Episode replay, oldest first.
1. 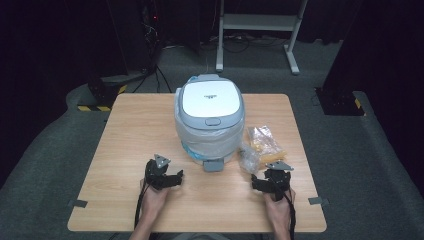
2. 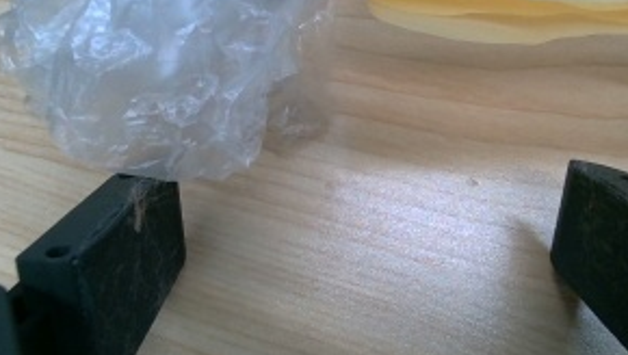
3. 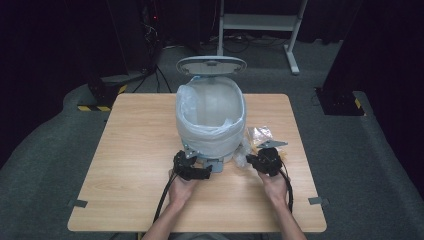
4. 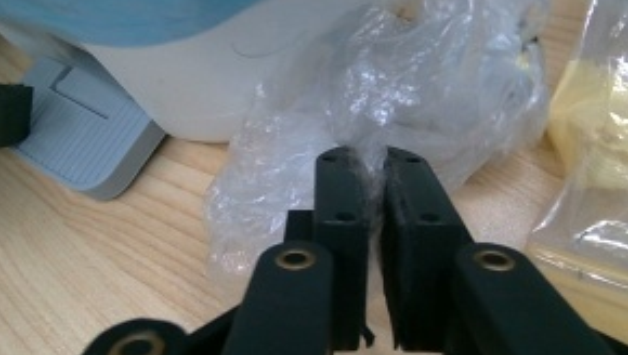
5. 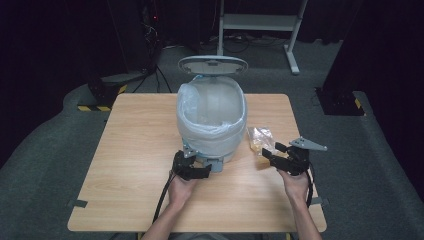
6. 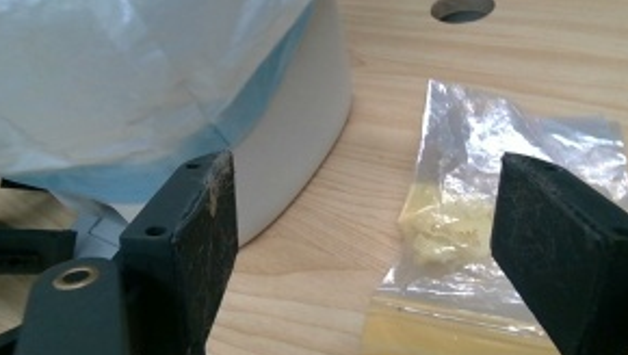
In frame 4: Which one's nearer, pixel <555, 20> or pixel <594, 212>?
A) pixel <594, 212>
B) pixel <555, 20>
A) pixel <594, 212>
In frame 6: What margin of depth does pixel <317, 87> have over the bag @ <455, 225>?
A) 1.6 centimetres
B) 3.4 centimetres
B) 3.4 centimetres
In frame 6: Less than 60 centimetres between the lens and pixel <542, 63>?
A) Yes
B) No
A) Yes
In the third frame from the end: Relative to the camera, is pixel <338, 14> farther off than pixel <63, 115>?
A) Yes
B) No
B) No
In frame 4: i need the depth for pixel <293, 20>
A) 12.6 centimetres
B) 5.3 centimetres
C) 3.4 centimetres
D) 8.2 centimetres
A) 12.6 centimetres
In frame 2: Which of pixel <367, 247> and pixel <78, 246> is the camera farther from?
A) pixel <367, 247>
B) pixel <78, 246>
A) pixel <367, 247>
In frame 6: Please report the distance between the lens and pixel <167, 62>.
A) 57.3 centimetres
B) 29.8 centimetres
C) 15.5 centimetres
C) 15.5 centimetres
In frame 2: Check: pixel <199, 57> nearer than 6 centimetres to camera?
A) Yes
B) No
B) No
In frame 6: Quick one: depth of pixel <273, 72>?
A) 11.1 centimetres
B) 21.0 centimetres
B) 21.0 centimetres
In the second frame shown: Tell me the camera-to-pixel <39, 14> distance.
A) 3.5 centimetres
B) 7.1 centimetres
B) 7.1 centimetres
